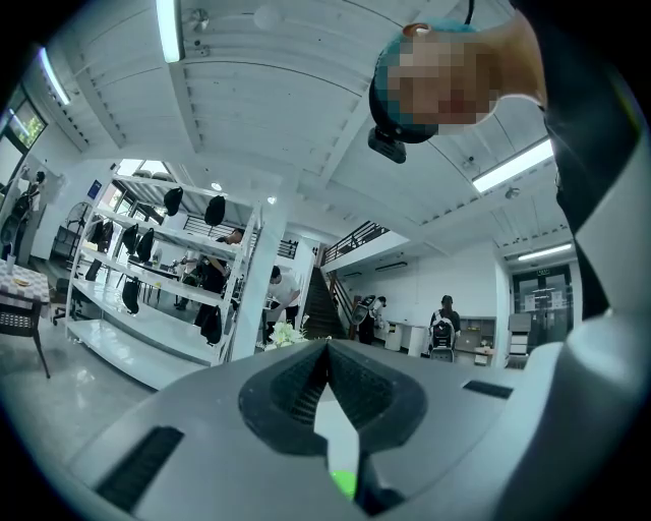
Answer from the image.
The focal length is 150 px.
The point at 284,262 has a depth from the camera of 6.6 m.
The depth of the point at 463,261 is 2.6 m.
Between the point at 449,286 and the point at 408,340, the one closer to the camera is the point at 449,286.
